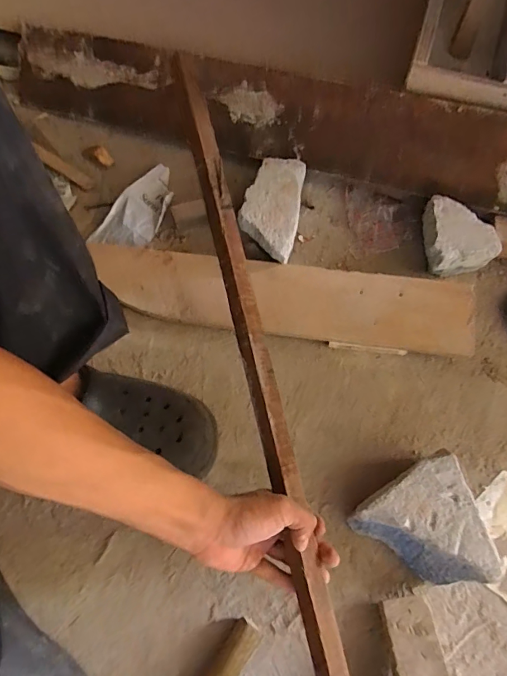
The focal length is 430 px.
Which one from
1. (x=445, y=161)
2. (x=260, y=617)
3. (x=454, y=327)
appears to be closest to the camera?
(x=260, y=617)

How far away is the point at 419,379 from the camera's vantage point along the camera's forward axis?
57.4cm

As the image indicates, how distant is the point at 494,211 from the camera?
60.8 cm

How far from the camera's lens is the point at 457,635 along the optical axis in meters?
0.47

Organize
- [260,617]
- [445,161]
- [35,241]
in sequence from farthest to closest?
[445,161], [260,617], [35,241]

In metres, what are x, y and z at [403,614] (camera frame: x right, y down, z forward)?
(0.159, 0.294, 0.452)

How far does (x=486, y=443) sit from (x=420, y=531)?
174mm

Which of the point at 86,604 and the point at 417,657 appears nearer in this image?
the point at 417,657

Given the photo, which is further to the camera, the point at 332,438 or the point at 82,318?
the point at 332,438

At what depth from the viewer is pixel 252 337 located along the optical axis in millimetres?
451

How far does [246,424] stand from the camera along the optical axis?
548mm

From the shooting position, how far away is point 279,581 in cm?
42.1

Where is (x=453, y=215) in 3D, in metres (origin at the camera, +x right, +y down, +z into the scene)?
(0.273, -0.168, 0.588)

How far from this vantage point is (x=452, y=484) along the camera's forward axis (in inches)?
18.08

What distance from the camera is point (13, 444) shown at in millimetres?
290

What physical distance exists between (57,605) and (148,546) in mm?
113

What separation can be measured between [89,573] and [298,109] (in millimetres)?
671

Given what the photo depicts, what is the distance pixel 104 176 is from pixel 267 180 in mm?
277

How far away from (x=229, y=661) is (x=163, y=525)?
20.6 centimetres

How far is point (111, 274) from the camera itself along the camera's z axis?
0.61 meters

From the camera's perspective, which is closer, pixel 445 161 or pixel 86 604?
pixel 86 604

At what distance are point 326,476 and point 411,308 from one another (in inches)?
9.58

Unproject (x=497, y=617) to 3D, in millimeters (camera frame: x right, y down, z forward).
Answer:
(272, 312, 475)
